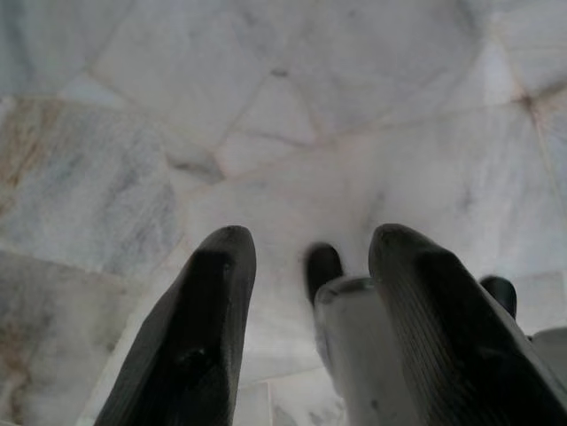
Question: Guess how far the spot at pixel (280,110) is from the lens. Use centimeters. A rough figure will do.
Answer: approximately 69 cm

Question: Distance of the spot at pixel (500,95) from the lens? Use centimeters. A rough figure will do.
Answer: approximately 67 cm

Question: Which one is farther, camera-wise: the spot at pixel (287,181) or the spot at pixel (24,23)?
Answer: the spot at pixel (24,23)

